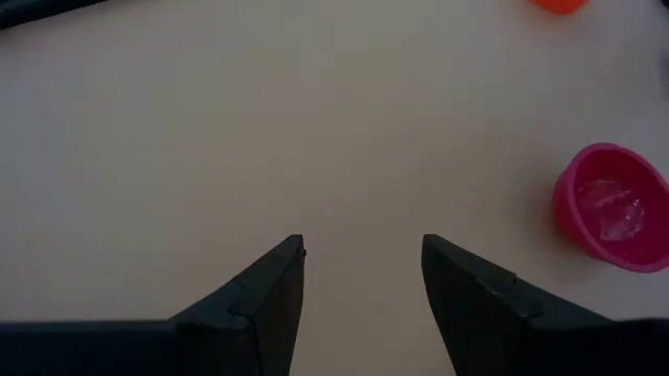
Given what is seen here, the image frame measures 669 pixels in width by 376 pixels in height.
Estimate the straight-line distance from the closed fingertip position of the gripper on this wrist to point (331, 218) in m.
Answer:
0.180

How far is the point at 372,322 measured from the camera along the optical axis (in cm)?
27.0

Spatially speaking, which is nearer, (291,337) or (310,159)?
(291,337)

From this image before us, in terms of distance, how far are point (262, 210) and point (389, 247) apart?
112 millimetres

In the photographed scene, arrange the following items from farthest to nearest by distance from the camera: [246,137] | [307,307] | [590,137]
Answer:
[590,137]
[246,137]
[307,307]

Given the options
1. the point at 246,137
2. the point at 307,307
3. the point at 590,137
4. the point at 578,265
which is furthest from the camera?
the point at 590,137

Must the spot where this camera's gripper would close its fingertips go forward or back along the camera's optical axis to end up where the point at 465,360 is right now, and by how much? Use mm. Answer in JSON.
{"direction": "back", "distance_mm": 30}

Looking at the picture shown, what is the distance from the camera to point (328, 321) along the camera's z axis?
0.861 ft

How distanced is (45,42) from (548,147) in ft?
1.609

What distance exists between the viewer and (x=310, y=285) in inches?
10.54

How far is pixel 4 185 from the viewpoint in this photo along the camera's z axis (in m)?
0.241

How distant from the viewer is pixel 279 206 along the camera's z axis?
0.282m

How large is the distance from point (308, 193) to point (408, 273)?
10.9cm

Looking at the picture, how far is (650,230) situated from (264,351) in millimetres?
386

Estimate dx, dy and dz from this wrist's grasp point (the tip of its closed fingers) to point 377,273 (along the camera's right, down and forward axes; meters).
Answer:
(0.024, 0.049, 0.173)

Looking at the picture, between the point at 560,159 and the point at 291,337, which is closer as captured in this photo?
the point at 291,337

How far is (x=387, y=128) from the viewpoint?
1.082 ft

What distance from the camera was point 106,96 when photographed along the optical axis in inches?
10.93

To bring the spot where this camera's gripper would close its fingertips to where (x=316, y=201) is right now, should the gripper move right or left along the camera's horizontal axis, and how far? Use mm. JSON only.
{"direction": "left", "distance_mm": 28}

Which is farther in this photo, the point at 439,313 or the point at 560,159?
the point at 560,159

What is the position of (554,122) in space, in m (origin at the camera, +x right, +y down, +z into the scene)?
(0.248, -0.079, 0.383)

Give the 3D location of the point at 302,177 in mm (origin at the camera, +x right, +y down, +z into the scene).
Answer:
(-30, -13, 295)

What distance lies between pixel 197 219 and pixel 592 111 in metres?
0.456

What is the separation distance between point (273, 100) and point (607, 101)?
0.408m

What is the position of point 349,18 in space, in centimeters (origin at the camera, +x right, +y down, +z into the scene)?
(1.3, -18.7, 36.3)

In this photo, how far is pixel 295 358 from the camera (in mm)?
249

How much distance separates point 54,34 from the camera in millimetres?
284
